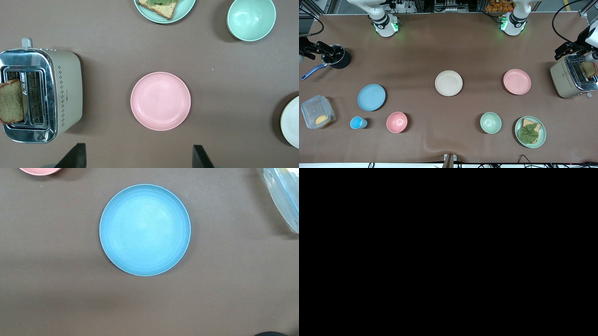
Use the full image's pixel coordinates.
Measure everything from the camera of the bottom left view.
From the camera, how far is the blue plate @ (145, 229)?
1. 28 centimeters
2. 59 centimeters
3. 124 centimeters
2.

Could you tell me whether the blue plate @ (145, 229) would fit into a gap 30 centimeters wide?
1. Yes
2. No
1.

